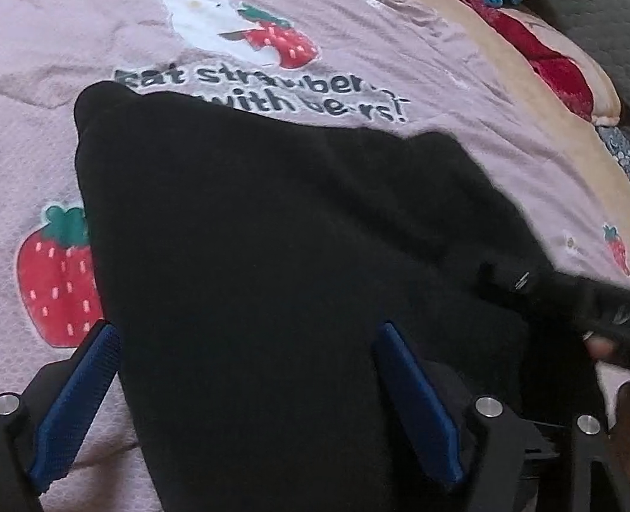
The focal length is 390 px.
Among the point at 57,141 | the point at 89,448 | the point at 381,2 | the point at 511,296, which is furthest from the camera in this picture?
the point at 381,2

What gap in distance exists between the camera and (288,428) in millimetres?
119

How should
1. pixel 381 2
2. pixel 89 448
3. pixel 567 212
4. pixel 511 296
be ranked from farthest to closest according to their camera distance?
pixel 381 2 → pixel 567 212 → pixel 511 296 → pixel 89 448

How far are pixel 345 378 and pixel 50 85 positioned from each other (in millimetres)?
244

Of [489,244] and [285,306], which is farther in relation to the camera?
[489,244]

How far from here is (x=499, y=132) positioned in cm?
39.5

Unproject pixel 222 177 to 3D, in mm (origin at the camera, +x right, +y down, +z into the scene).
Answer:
(-40, -34, 163)

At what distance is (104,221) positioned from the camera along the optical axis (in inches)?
5.81

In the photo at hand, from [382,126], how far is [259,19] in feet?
0.550

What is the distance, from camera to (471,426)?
78 mm

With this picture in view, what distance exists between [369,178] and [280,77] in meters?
0.148

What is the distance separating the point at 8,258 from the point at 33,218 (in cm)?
2.5

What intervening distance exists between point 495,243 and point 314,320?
12.7cm

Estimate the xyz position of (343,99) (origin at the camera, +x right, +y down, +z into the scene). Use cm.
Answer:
(2.7, -12.8, 30.5)

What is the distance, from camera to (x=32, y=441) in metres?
0.057

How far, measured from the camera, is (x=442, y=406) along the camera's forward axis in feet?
0.282

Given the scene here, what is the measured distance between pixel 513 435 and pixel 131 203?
0.513ft

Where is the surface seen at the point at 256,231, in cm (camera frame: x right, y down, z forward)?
(-2.3, -1.0, 15.5)

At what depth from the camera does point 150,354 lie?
5.03 inches

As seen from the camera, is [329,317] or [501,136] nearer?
[329,317]

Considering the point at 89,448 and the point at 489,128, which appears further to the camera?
the point at 489,128

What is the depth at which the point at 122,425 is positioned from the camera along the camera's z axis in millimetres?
132

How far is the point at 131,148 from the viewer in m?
0.159
